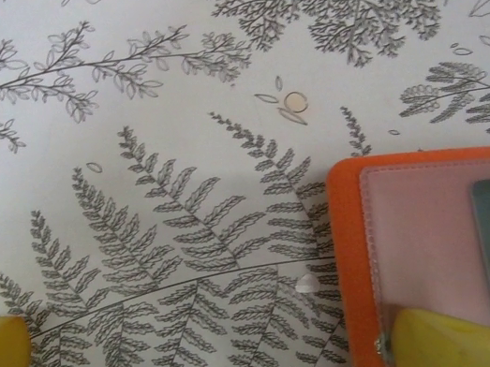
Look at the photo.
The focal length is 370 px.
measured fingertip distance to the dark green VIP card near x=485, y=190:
3.4 inches
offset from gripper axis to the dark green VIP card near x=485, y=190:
3.1 inches right, then 1.2 inches up
